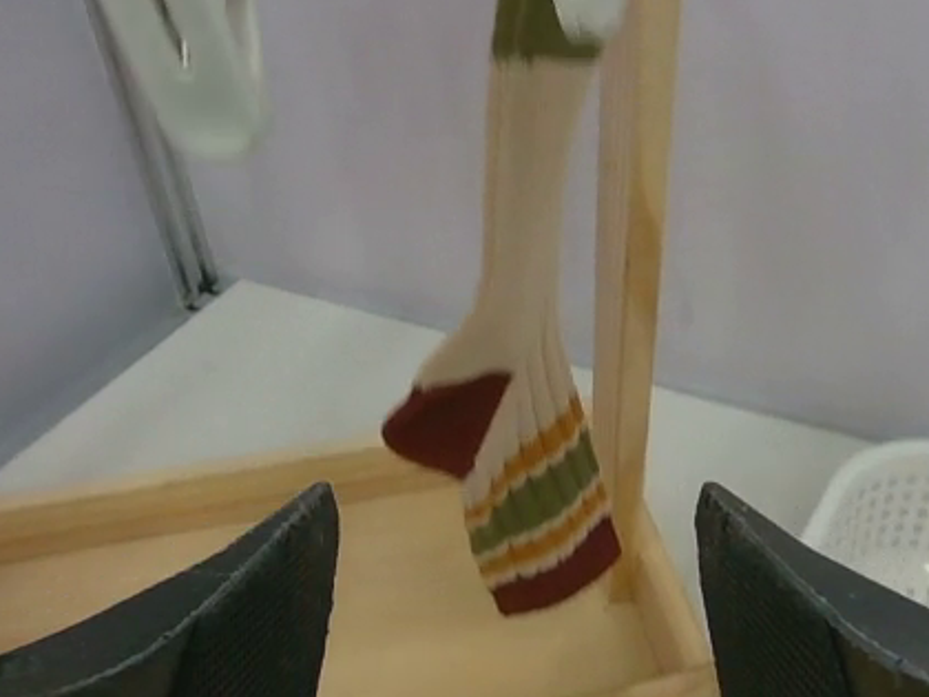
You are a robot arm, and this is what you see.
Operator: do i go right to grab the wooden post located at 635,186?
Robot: yes
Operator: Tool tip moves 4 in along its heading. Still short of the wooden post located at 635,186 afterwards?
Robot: yes
